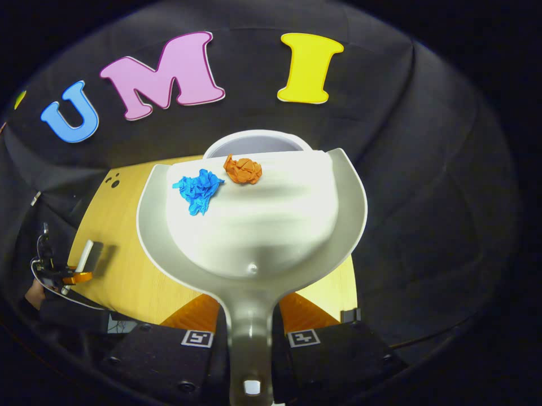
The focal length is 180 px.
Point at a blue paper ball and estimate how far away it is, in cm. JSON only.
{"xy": [198, 189], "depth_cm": 17.7}
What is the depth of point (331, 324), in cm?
7.2
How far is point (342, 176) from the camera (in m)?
0.158
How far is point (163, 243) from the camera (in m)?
0.145
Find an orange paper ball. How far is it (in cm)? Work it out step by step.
Location: (243, 168)
Endpoints: (223, 166), (261, 175)
Size in the image = sqrt((261 - 223)**2 + (175 - 166)**2) = 39 px
Real size ~ 3.9 cm
Distance from the camera = focal length * real size / size in the image = 180 * 3.9 / 39 = 18.0 cm
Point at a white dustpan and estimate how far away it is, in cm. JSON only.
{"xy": [253, 225], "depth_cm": 16.4}
